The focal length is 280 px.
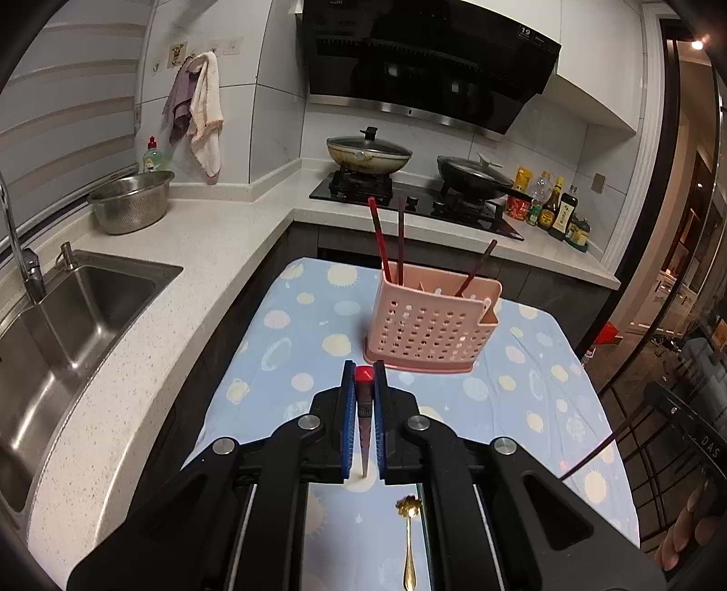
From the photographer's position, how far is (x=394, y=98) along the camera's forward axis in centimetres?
95.7

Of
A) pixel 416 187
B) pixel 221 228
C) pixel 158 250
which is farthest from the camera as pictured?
pixel 416 187

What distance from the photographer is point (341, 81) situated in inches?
35.33

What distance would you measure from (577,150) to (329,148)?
1.317 m

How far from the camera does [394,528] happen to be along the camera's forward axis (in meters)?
0.219

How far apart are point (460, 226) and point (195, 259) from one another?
0.754 metres

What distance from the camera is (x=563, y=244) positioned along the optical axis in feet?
3.297

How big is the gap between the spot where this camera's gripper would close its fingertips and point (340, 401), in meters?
0.044

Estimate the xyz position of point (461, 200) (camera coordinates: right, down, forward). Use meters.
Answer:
(0.381, -0.369, 1.001)

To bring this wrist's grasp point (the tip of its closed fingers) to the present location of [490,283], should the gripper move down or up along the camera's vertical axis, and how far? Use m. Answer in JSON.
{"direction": "up", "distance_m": 0.052}

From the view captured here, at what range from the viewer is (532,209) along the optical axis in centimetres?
109.7

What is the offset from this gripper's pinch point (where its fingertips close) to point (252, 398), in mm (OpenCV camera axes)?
(-143, 99, 191)

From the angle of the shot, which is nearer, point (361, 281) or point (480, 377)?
point (480, 377)

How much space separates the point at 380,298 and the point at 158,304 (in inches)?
13.23

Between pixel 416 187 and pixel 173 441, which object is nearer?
pixel 173 441

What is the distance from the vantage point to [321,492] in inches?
9.66

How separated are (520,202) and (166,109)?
4.611 feet

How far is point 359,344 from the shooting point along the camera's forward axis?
0.439m

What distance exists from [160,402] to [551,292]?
1.139 metres

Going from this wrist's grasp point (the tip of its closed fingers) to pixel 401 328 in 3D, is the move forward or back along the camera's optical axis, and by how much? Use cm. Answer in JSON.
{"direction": "forward", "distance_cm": 24.1}

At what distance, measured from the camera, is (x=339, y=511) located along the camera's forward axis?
0.230 meters

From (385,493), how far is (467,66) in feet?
3.870

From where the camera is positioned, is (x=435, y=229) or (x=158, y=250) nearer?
(x=158, y=250)

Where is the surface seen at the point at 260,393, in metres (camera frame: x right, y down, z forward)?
(-0.135, 0.128, 0.330)

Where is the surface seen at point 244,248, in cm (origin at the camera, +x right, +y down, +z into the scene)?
(-23.8, -9.2, 51.7)

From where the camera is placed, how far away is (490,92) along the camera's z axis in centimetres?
82.1

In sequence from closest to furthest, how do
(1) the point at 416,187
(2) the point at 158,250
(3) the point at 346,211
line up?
(2) the point at 158,250, (3) the point at 346,211, (1) the point at 416,187
